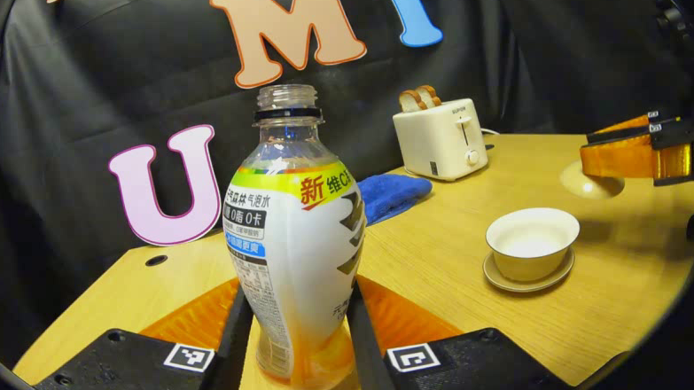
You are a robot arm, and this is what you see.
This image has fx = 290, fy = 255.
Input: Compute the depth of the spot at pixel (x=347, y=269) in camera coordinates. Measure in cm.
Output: 10.6
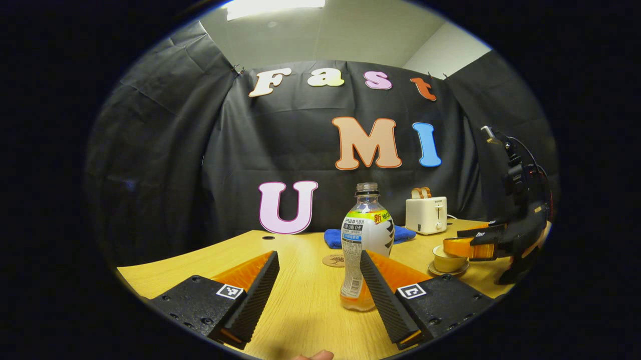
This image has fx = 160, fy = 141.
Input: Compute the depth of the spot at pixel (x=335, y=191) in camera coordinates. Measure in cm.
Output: 72.1
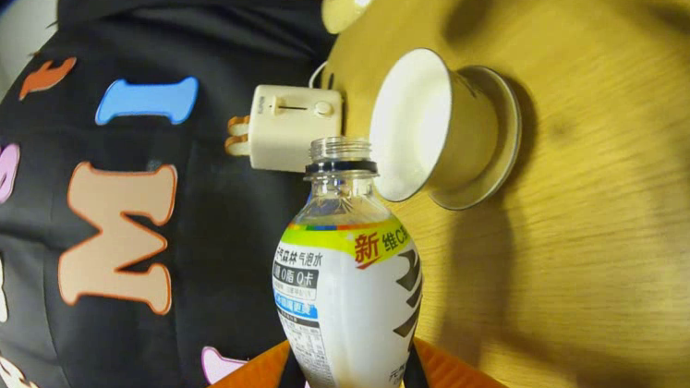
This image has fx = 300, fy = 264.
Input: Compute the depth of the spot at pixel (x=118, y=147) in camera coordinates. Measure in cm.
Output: 53.0
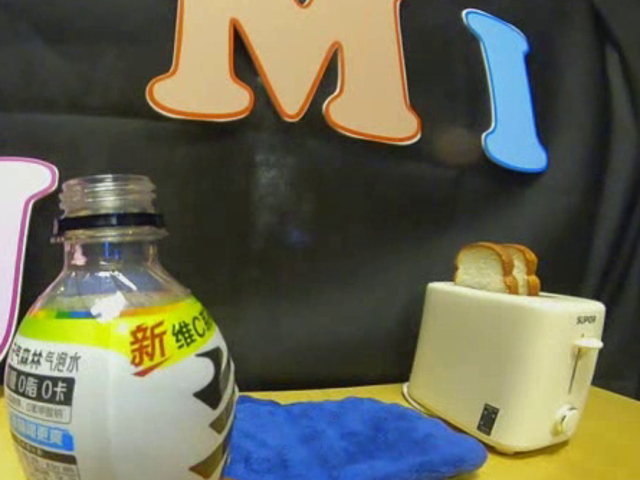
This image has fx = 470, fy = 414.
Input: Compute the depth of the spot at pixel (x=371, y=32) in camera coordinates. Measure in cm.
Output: 52.6
